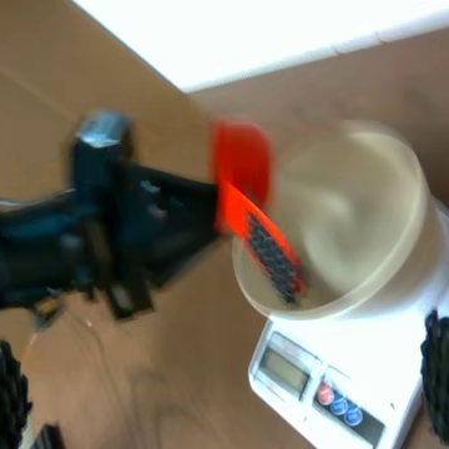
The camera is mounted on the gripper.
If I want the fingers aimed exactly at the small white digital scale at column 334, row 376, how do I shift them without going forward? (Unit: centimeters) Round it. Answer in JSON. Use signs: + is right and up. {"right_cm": 10, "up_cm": -18}
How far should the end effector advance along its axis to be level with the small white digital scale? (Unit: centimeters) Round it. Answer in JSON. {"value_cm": 18}
